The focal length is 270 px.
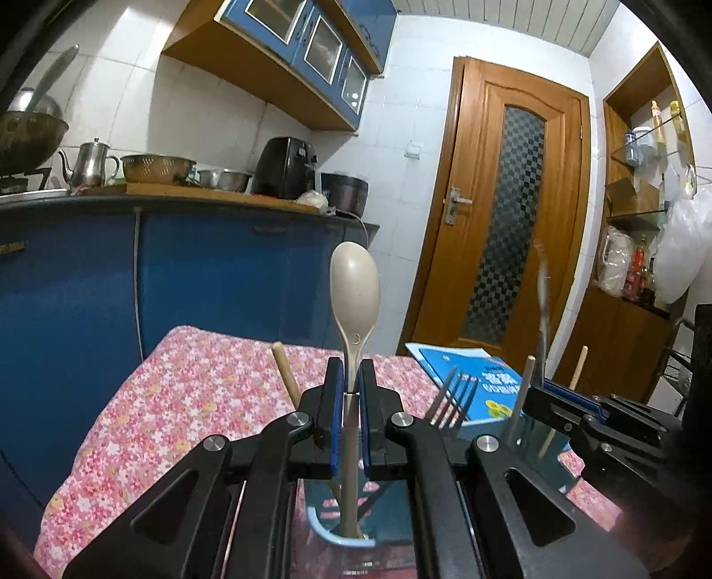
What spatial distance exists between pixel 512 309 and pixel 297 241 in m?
1.115

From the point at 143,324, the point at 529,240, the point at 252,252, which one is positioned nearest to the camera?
the point at 143,324

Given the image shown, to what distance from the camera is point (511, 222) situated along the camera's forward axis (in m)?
1.169

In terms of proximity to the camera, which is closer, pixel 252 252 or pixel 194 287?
pixel 194 287

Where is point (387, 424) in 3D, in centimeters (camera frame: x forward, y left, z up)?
(7.9, -1.0, -3.9)

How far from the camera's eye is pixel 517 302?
124.2 cm

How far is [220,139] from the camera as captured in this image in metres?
0.890

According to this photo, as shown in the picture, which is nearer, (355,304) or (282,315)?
(355,304)

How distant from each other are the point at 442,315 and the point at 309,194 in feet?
2.874

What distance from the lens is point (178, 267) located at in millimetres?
427

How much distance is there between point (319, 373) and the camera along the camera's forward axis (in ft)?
1.135

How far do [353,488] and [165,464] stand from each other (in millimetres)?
165

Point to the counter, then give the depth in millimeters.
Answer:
(222, 196), 454 millimeters

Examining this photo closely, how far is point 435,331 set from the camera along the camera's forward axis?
1353 millimetres

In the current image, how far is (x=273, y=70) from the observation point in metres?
0.707

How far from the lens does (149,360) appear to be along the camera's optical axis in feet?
0.845

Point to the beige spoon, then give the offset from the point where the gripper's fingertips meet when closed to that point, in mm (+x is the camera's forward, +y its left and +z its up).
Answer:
(355, 294), offset (0, 0, 36)

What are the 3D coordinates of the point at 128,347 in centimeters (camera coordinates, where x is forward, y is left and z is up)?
(34.7, 39.1, -8.7)

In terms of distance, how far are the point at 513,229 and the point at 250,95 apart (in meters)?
1.403
